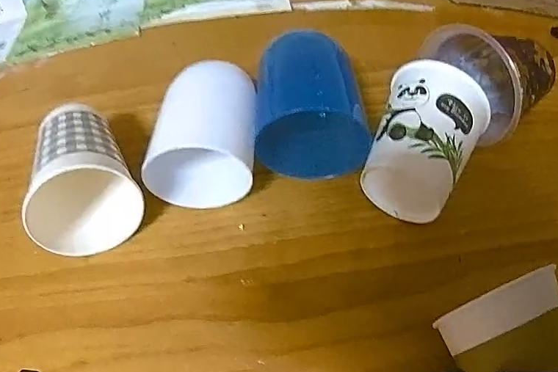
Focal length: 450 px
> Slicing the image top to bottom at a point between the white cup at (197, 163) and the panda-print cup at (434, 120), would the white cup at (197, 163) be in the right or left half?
Left
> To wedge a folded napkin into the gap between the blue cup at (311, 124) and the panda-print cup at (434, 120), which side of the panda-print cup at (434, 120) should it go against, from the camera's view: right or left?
Left
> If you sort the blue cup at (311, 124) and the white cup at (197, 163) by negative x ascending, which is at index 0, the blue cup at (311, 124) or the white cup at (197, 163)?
The blue cup
